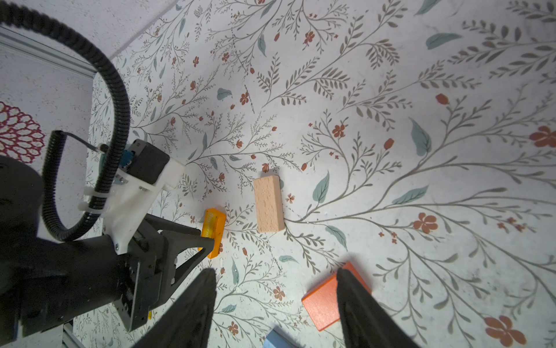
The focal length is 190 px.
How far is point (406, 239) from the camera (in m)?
0.166
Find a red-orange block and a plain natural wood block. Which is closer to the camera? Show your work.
Red-orange block: at (319, 301), depth ≈ 18.6 cm
Plain natural wood block: at (267, 185), depth ≈ 22.7 cm
Compare the depths: 18.6 < 22.7
Closer: red-orange block
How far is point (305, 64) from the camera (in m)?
0.230
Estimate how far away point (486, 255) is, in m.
0.141
